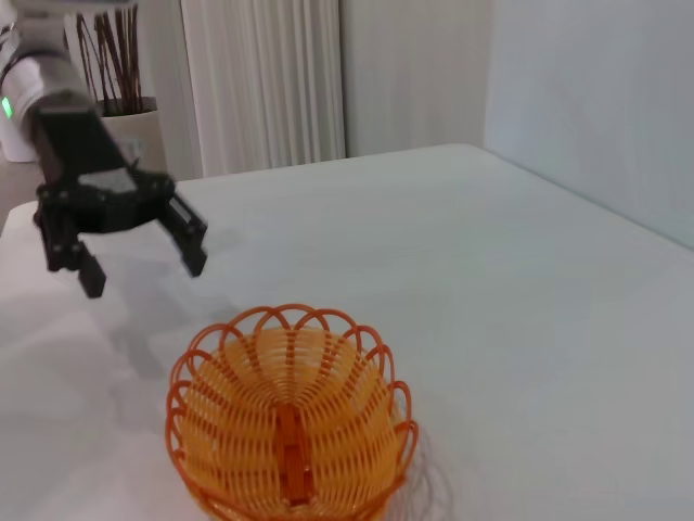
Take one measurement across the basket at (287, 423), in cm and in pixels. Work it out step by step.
Actual span ≈ 14.1 cm
Edges: (167, 412), (410, 412)
Span in pixels = 410 - 167 = 243 px
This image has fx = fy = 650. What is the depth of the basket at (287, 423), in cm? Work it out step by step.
Distance = focal length * actual span / span in pixels = 650 * 14.1 / 243 = 37.7 cm
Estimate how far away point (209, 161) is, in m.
1.722
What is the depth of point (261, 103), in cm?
163.1
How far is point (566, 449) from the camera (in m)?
0.362
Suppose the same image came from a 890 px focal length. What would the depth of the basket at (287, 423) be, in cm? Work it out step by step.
Distance = focal length * actual span / span in pixels = 890 * 14.1 / 243 = 51.6 cm
